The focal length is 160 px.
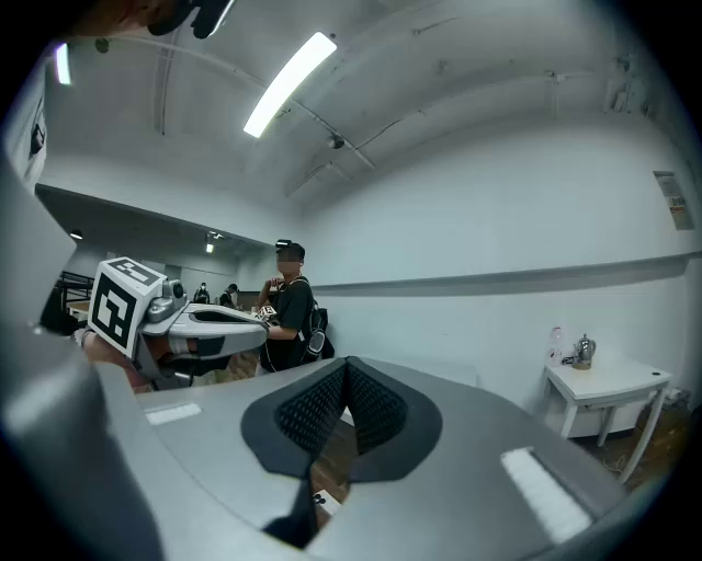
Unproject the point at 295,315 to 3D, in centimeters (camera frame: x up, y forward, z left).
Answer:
(-21.0, 97.6, 34.3)

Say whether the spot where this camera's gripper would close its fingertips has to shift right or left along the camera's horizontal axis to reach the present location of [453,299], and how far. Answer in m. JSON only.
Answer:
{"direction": "right", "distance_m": 0.891}

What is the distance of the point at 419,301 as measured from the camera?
4.922 ft

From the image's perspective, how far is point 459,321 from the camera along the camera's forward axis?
1231 millimetres

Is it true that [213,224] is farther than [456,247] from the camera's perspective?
Yes

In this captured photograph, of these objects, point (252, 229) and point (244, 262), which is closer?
point (252, 229)

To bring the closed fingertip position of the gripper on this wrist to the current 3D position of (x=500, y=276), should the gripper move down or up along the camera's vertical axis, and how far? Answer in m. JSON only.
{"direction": "up", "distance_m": 0.088}

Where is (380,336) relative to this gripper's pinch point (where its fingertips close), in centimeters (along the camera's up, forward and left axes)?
(-55.9, 162.9, -32.1)

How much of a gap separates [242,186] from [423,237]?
106.42 inches

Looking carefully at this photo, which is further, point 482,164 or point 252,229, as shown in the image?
point 252,229

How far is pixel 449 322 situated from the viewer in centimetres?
128.6

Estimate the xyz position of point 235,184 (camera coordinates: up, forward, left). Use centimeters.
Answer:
(149.6, 202.9, 179.4)

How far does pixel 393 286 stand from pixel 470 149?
159.1cm

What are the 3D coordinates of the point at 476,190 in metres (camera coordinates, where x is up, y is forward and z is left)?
(0.767, 1.088, -1.054)

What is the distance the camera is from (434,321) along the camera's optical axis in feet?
4.508

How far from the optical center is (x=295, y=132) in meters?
1.533

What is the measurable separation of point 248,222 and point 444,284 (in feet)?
9.154

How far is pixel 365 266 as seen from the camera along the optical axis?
1809 mm

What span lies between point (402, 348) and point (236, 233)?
2726mm

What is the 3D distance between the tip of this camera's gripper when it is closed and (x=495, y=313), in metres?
1.485

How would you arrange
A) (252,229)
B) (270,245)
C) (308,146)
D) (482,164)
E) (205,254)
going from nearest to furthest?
(482,164) → (308,146) → (252,229) → (270,245) → (205,254)

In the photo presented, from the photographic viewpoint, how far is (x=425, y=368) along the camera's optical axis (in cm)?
111.1

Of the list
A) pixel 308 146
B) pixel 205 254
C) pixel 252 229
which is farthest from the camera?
pixel 205 254

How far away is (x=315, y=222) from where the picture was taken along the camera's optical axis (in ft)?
8.659

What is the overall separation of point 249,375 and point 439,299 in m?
2.877

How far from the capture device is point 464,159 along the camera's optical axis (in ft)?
3.767

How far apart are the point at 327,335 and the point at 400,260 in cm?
151.5
